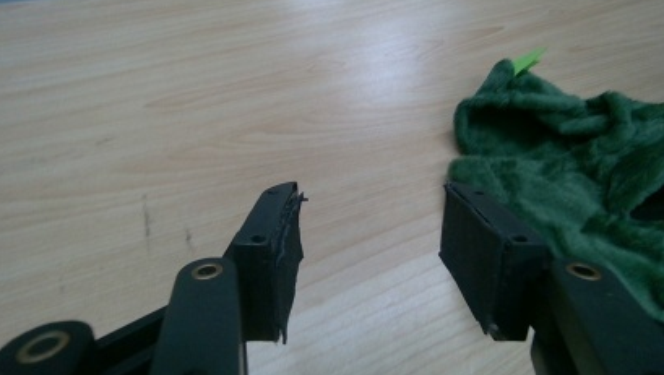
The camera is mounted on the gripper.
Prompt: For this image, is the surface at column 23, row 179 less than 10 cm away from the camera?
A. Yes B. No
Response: B

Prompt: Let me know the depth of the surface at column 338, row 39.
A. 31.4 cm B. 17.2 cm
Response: A

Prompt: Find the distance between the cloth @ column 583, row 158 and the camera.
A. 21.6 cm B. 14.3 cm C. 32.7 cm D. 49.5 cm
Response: A

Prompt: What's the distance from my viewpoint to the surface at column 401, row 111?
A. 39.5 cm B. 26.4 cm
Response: B

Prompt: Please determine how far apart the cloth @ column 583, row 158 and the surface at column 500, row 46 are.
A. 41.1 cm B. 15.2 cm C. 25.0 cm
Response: B

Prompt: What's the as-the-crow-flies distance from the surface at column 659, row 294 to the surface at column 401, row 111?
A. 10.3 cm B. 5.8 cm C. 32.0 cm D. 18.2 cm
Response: D

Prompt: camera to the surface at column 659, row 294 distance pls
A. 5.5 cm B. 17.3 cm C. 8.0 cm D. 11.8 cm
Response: B

